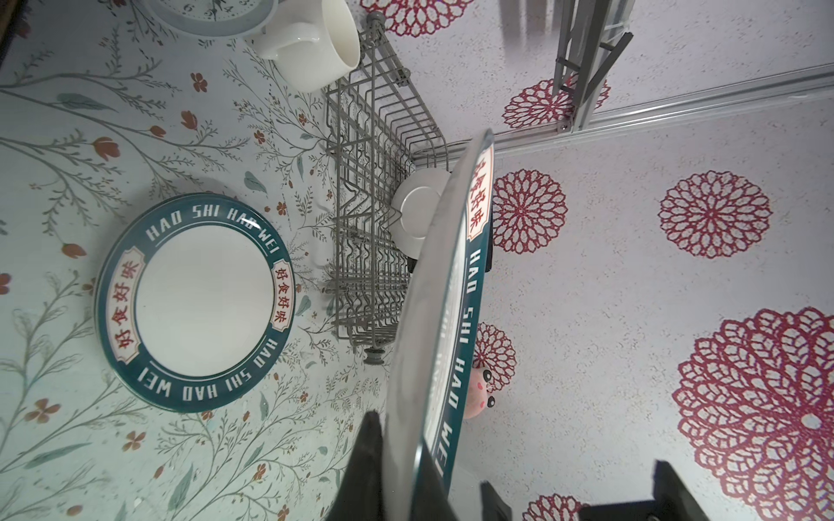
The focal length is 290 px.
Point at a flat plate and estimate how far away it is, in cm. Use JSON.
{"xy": [202, 302], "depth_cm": 26.1}
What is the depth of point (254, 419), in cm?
31.3
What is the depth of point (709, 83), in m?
0.550
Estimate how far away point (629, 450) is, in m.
0.623
